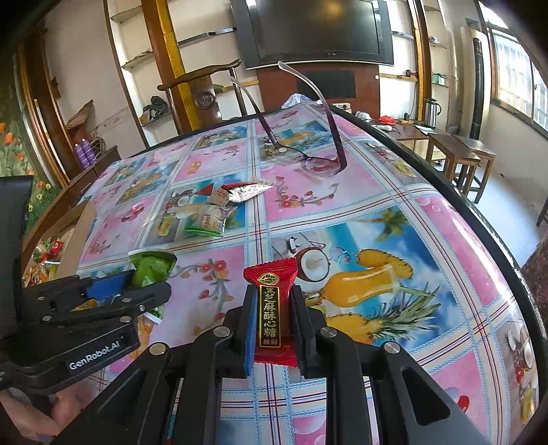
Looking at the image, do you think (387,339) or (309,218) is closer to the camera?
(387,339)

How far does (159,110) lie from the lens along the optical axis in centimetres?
113.5

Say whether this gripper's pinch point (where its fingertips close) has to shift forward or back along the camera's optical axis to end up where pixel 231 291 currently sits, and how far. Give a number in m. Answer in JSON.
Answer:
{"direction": "forward", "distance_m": 0.029}

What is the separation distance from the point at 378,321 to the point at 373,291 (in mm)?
23

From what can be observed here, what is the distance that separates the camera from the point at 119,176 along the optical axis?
18.09 inches

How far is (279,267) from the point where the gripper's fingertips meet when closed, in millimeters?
19

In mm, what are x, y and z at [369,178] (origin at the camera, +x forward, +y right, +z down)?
(212, 111, -65)

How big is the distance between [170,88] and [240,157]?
3.100 ft

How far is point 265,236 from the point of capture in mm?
193

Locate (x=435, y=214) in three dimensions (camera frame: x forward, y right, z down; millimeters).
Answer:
(153, 156, -21)

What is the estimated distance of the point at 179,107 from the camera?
118.6 centimetres

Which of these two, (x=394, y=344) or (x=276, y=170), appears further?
(x=276, y=170)

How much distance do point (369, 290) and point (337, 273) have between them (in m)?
0.028

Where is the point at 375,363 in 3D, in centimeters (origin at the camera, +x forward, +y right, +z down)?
(6.1, 3.9, 4.7)

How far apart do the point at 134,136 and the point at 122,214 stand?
152.9 centimetres

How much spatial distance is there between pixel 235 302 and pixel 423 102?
2.409 m

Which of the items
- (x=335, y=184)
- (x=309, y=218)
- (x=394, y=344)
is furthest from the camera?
(x=335, y=184)

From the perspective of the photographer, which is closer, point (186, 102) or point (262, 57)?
point (262, 57)

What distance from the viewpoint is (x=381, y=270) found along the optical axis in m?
0.141

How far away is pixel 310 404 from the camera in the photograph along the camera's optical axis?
0.091m

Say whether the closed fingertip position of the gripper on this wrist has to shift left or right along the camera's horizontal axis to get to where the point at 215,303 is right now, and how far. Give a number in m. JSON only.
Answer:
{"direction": "left", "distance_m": 0.044}

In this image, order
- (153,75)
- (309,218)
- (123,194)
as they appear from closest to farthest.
(309,218) → (123,194) → (153,75)

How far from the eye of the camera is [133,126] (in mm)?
1247

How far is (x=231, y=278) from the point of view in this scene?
0.167 m

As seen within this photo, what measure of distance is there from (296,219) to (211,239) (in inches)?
3.38

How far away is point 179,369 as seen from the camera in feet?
0.199

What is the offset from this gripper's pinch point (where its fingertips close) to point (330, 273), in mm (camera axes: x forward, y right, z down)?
(23, 44, -9)
